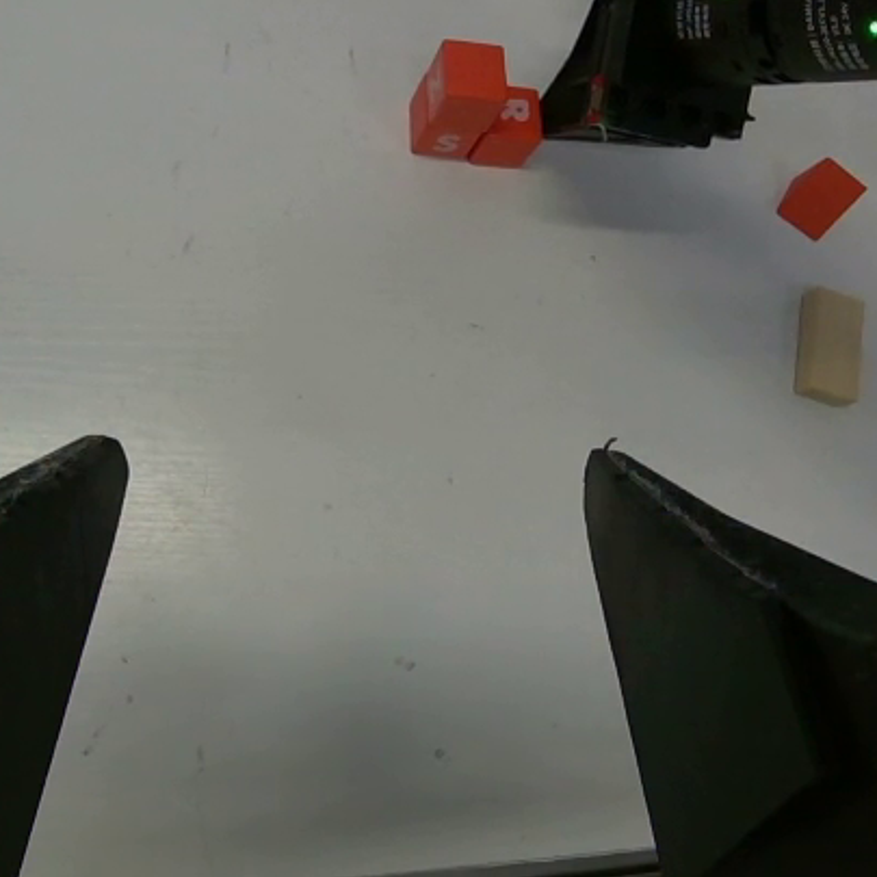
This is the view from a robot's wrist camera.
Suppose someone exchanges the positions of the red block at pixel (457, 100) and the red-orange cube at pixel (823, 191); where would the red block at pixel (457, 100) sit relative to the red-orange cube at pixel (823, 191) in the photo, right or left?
Right.
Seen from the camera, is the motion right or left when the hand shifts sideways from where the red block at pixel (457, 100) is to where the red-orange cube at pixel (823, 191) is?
Right.
